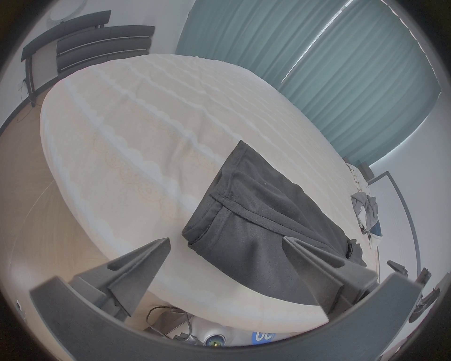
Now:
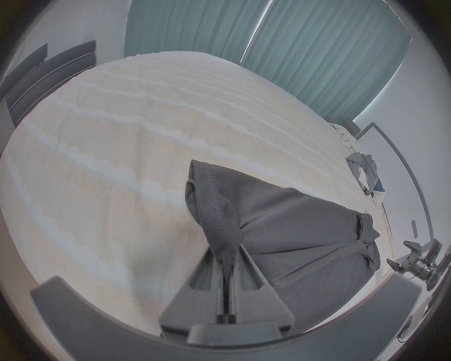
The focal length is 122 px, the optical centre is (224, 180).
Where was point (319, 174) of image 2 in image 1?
[319, 192]
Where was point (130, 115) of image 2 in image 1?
[195, 104]
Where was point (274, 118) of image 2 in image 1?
[293, 140]
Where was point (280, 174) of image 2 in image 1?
[287, 177]
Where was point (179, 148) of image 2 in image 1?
[226, 136]
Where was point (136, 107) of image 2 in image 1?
[199, 100]
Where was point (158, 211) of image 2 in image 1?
[208, 163]
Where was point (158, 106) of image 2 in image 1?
[215, 105]
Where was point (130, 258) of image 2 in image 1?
[183, 181]
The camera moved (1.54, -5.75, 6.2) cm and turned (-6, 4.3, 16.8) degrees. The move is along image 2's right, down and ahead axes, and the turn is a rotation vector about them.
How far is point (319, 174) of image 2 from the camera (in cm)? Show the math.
Match in image 1: (319, 192)
Lens distortion: too large to triangulate
Estimated depth: about 24.1 cm
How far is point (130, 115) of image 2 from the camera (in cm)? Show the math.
Match in image 1: (195, 104)
Lens distortion: too large to triangulate
Estimated depth: about 13.4 cm
